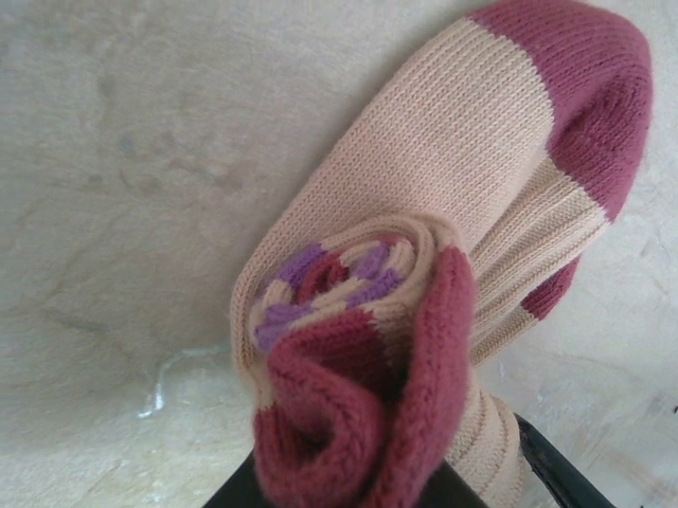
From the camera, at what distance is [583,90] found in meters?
0.091

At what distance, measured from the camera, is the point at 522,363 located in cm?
16.8

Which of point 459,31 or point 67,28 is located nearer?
point 67,28

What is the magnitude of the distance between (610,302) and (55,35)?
0.215 m

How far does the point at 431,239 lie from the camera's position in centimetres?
8.2

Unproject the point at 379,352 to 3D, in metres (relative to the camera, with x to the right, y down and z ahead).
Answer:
(0.008, 0.017, 0.070)

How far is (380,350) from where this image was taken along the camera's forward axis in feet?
0.229

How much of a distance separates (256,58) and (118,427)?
87 millimetres

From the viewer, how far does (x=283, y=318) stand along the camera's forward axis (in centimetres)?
7.7

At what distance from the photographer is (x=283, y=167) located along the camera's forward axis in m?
0.091

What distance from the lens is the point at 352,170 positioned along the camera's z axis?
91 millimetres

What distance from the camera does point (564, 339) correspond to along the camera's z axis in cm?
17.7

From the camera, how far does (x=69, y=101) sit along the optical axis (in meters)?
0.070

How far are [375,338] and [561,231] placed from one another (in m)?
0.067

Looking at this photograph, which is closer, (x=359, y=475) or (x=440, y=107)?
(x=359, y=475)

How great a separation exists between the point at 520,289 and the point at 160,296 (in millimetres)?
93

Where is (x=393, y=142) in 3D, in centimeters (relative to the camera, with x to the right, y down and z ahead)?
(1.3, -2.4, 9.0)

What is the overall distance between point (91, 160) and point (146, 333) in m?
0.038

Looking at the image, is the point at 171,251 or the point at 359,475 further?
the point at 171,251

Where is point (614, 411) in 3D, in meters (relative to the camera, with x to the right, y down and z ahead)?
(0.160, 0.091, 0.233)

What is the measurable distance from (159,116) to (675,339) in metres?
0.292
